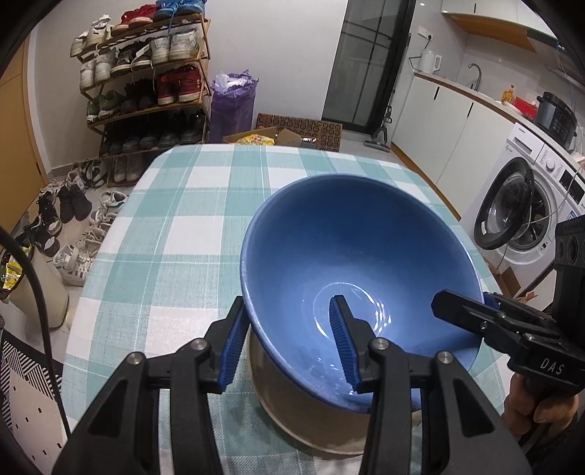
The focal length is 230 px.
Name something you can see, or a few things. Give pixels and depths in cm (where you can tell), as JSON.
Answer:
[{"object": "shoe rack", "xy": [146, 80], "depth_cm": 69.7}, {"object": "kettle", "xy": [430, 60]}, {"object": "teal-and-white checked tablecloth", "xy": [190, 234], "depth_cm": 28.0}, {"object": "washing machine", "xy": [527, 205]}, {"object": "purple bag", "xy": [232, 101], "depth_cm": 73.5}]

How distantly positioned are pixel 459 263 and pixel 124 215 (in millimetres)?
424

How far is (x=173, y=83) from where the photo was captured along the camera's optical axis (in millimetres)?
684

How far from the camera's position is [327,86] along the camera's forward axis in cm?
100.8

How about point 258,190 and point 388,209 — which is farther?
point 258,190

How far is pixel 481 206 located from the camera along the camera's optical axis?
872 mm

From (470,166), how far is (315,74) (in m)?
1.107

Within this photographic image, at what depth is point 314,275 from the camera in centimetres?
17.8

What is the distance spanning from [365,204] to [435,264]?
0.265 feet

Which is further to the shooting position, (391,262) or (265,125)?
(265,125)

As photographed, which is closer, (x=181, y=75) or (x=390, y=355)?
(x=390, y=355)

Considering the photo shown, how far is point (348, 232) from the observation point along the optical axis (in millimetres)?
191

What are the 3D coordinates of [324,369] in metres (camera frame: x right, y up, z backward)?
(0.021, -0.079, -0.123)

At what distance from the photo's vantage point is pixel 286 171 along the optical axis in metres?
0.427

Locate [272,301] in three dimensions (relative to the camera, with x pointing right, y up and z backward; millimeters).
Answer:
(-11, -35, -132)

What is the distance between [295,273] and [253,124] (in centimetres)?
118.4

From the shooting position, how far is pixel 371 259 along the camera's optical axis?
193mm

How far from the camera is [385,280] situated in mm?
186
